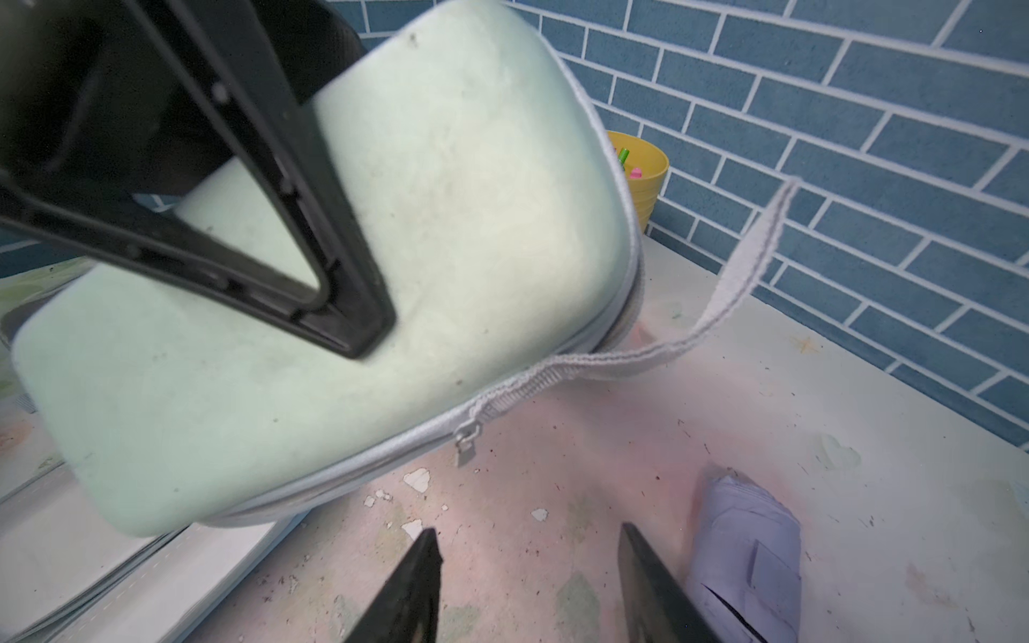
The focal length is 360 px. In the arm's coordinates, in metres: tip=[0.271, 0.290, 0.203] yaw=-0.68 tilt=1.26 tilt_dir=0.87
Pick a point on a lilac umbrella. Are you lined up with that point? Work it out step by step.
Lilac umbrella: pixel (746, 556)
Where the gripper would land if lowered straight down: below the picture
Gap right in the picture ≈ 0.165 m
Gap up in the picture ≈ 0.046 m
Picture right, in the arm's axes = (cos(yaw), sin(yaw)) = (cos(-0.68), sin(-0.68)) = (0.778, -0.629)
Picture up, in the arm's axes = (-sin(yaw), cos(yaw)) = (0.629, 0.778)
Move = gap right × picture right + gap up × picture up = 0.165 × (0.778, -0.629) + 0.046 × (0.629, 0.778) = (0.157, -0.068) m
Goal = tip + move = (0.271, 0.290) + (0.157, -0.068) = (0.428, 0.222) m
Length of the move = √(0.157² + (-0.068)²) = 0.171 m
Lined up (within 0.02 m)? 0.171 ≥ 0.02, so no
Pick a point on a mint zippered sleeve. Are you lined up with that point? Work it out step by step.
Mint zippered sleeve: pixel (389, 251)
Where the gripper would land if lowered straight down: below the picture
Gap right in the picture ≈ -0.036 m
Gap up in the picture ≈ 0.039 m
Picture right, in the arm's axes = (cos(yaw), sin(yaw)) = (cos(-0.68), sin(-0.68)) = (0.778, -0.629)
Picture up, in the arm's axes = (-sin(yaw), cos(yaw)) = (0.629, 0.778)
Move = gap right × picture right + gap up × picture up = -0.036 × (0.778, -0.629) + 0.039 × (0.629, 0.778) = (-0.003, 0.053) m
Goal = tip + move = (0.271, 0.290) + (-0.003, 0.053) = (0.268, 0.343) m
Length of the move = √((-0.003)² + 0.053²) = 0.053 m
Lined up (within 0.02 m)? 0.053 ≥ 0.02, so no
